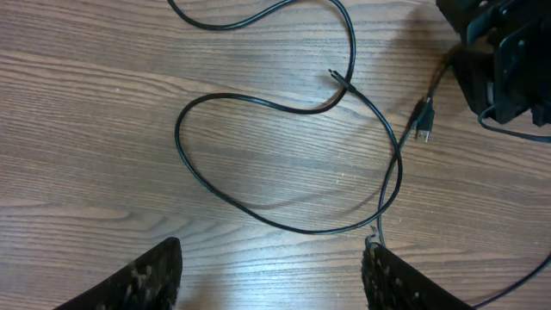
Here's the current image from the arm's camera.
### Range to the spot at pixel [147, 132]?
A) 657 mm
B) 316 mm
C) 219 mm
D) 456 mm
B

### Depth reading at the spot at pixel [213, 113]?
A) 677 mm
B) 317 mm
B

### How far away does the spot at pixel [485, 96] sit from the point where this was shot?
A) 84 mm
B) 249 mm
C) 145 mm
D) 49 mm
B

### Tell me how far it is between the spot at pixel [110, 114] and the spot at pixel [485, 96].
A) 378 mm
B) 181 mm
C) 261 mm
A

### Hey, which is nearer the camera, the spot at pixel [201, 191] or the spot at pixel [495, 118]?
A) the spot at pixel [495, 118]
B) the spot at pixel [201, 191]
A

### How far is the spot at pixel [276, 133] located from the spot at pixel [147, 132]?
A) 236 mm
B) 147 mm
C) 91 mm
B

